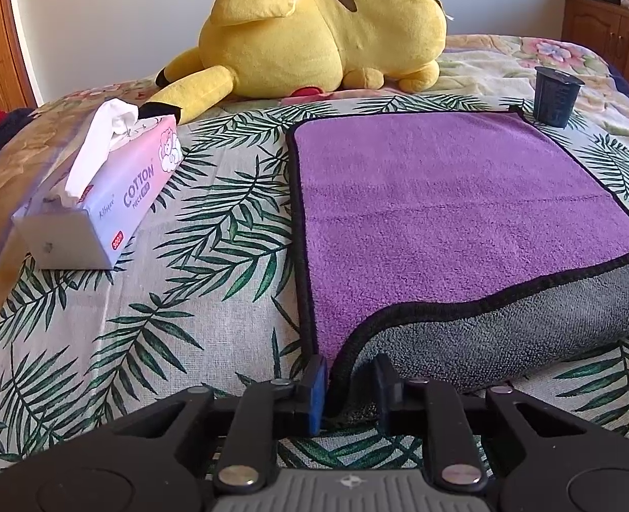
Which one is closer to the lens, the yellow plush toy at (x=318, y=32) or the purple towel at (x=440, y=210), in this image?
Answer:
purple towel
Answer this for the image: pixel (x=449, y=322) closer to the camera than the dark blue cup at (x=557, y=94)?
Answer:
Yep
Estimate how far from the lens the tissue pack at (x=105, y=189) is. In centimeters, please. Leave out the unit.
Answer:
22.7
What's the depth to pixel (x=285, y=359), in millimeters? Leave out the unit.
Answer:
179
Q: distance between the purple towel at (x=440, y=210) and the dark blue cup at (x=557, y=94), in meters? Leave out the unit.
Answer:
0.277
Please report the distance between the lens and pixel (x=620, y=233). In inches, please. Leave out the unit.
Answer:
8.8
